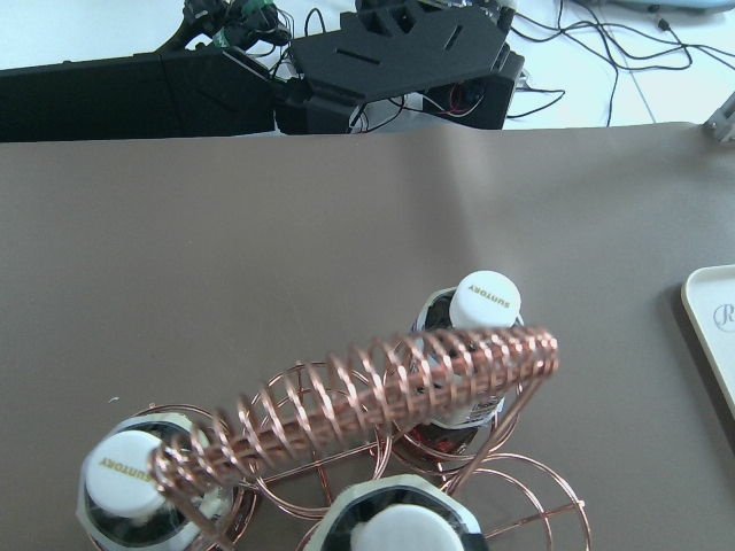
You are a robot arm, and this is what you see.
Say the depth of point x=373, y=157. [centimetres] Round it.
53 centimetres
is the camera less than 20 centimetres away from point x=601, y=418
no
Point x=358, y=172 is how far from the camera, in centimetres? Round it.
52 centimetres
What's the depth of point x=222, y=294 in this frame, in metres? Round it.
0.45 metres
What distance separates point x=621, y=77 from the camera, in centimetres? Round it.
77 centimetres
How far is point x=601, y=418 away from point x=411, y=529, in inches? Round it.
12 inches
